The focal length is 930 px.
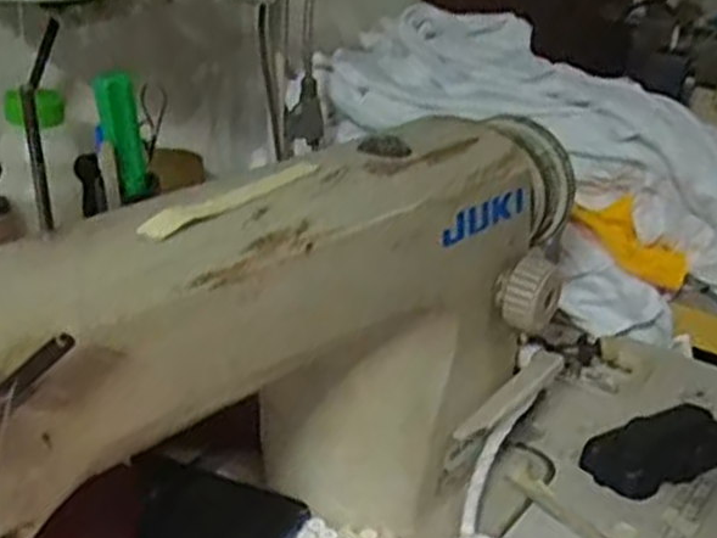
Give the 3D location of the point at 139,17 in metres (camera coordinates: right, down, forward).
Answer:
(-0.161, -0.185, 0.681)

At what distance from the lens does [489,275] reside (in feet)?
1.710

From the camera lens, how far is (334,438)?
1.660 feet

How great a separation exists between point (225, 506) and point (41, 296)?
0.853 ft

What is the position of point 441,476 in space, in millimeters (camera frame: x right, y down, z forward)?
(49, 122, 545)

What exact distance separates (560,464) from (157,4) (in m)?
0.435

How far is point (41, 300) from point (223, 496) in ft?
0.870

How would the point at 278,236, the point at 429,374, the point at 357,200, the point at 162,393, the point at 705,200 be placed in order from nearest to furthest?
the point at 162,393
the point at 278,236
the point at 357,200
the point at 429,374
the point at 705,200

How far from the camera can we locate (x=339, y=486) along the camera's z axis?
0.520 m

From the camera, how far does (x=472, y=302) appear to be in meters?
0.513

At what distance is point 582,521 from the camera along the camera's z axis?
55.2cm

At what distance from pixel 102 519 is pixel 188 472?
62 mm

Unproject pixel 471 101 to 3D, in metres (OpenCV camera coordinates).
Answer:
(0.096, -0.142, 0.785)

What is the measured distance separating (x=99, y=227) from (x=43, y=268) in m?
0.036

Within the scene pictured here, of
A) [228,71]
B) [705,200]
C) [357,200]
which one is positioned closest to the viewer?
[357,200]

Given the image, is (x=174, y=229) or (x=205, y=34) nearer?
(x=174, y=229)

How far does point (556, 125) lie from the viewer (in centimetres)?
77.7

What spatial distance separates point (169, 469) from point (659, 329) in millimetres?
447

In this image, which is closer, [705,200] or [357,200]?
[357,200]

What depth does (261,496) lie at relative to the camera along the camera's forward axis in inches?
21.05

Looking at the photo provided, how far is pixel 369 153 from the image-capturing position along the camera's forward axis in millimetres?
463

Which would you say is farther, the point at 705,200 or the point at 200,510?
the point at 705,200

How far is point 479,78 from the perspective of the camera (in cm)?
79.6
